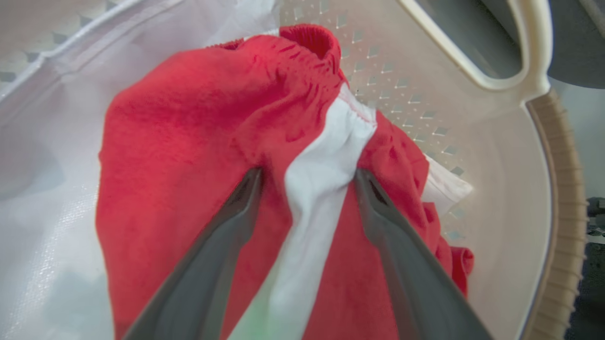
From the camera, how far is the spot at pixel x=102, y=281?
Roughly 128mm.
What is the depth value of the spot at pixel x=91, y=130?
Depth: 115mm.
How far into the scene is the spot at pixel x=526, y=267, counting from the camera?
Roughly 104mm from the viewpoint.
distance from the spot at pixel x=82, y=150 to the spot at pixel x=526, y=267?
approx 228mm
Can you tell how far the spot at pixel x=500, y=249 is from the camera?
About 116mm from the camera.
